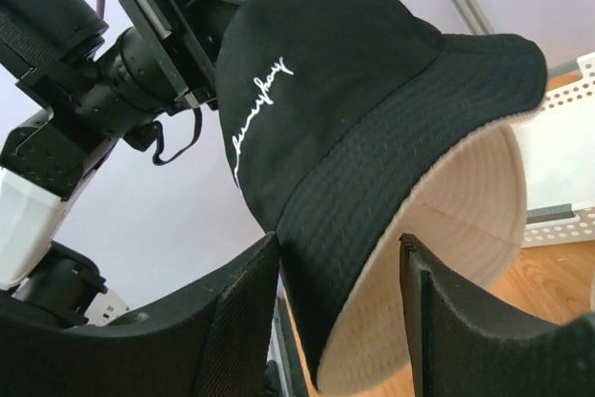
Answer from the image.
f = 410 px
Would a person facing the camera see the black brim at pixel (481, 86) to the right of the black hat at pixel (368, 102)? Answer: No
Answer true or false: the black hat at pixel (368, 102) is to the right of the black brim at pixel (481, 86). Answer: False
